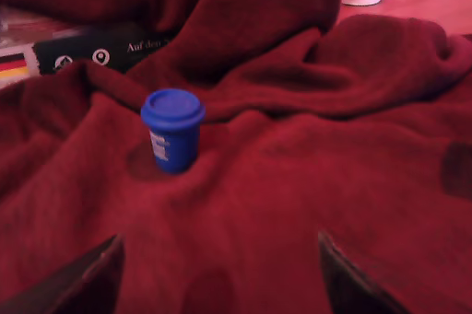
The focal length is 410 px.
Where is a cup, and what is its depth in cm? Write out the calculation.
Location: (172, 113)
Edges: (165, 90), (190, 165)
Size in pixels = √((190 - 165)² + (165 - 90)²) = 79 px
Real size ≈ 4.6 cm
Depth = focal length · real size / size in pixels = 410 · 4.6 / 79 = 23.9 cm
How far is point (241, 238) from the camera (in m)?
0.201
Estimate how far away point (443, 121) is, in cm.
27.4
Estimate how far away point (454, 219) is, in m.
0.212
